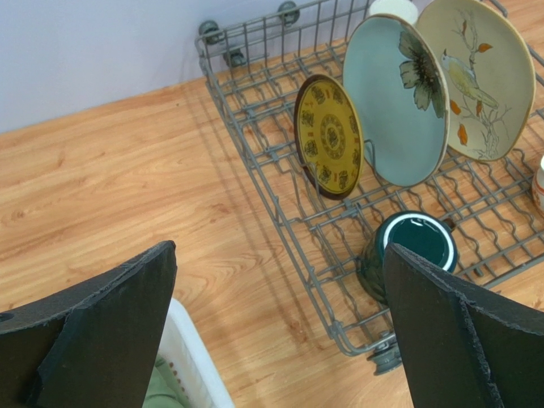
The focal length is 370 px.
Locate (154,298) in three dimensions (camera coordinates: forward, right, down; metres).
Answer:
(0.125, -0.039, 0.032)

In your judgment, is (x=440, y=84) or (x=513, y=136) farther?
(x=513, y=136)

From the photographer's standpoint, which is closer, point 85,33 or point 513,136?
point 513,136

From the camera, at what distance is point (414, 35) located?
356mm

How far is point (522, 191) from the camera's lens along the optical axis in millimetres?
485

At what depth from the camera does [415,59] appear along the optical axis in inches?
14.82

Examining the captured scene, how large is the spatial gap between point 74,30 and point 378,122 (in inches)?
15.99

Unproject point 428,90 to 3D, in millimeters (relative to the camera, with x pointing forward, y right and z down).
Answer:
(374, 162, -116)

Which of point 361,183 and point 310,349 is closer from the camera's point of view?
point 310,349

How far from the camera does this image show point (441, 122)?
0.37 meters

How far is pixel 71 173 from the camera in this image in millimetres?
521

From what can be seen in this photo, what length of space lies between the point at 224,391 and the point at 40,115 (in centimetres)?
49.3

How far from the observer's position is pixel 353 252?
45.7cm

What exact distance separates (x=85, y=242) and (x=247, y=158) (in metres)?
0.24

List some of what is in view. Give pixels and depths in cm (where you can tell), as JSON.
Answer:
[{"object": "mug", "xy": [415, 242]}, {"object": "plates", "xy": [394, 98], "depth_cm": 43.0}]

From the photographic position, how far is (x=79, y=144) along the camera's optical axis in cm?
54.4

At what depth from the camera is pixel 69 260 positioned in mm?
462

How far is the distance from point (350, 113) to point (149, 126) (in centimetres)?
31.1
